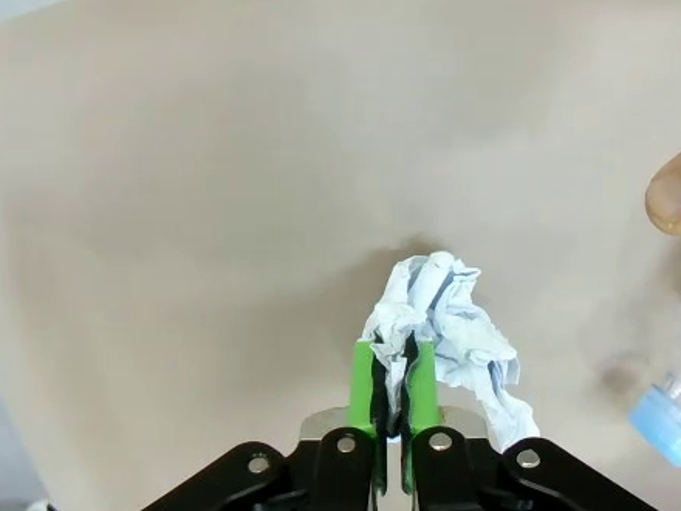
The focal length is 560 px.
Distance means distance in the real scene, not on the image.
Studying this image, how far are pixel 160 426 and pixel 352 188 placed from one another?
4.22 inches

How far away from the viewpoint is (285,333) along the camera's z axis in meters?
0.180

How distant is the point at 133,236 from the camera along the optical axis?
16.6cm

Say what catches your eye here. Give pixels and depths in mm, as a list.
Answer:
- paper ball (455,332): 153 mm

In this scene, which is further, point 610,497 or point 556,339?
point 556,339

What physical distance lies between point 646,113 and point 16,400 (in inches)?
9.71

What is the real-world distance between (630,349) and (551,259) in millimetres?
56

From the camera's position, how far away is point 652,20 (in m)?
0.158

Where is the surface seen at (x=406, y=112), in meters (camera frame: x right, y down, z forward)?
(0.019, -0.042, 0.162)

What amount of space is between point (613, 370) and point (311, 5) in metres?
0.170

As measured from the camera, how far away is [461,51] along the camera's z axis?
0.516ft

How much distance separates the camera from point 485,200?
0.172 metres

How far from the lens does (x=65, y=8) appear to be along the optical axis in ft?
0.468

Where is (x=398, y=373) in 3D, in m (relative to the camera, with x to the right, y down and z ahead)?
(0.015, 0.031, 0.142)

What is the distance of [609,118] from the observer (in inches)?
6.58

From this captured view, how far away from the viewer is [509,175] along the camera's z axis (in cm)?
17.0

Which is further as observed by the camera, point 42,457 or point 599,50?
point 42,457

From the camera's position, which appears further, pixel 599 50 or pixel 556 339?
pixel 556 339
